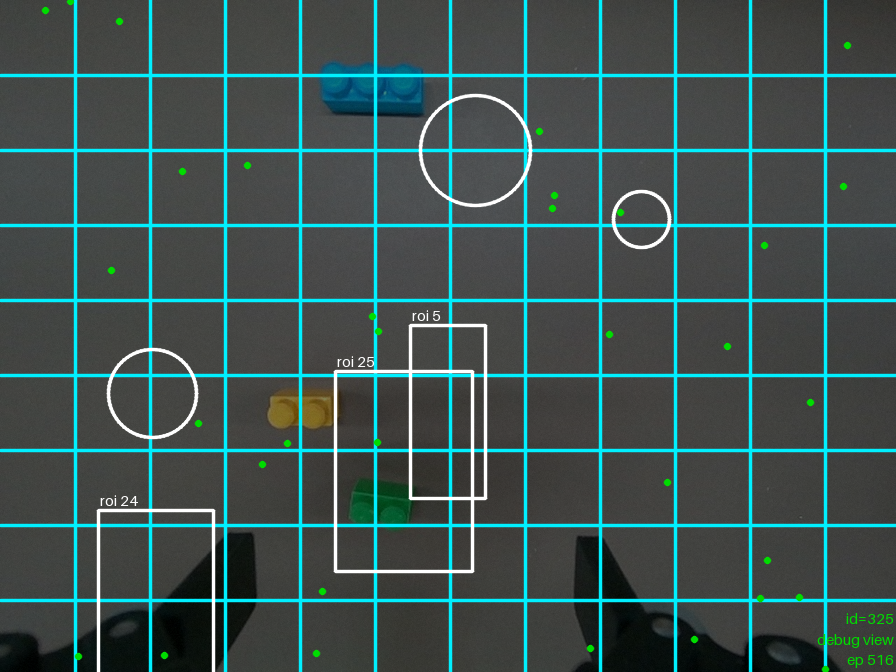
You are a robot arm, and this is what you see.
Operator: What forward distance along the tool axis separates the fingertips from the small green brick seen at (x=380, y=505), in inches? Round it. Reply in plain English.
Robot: About 15 inches, forward only.
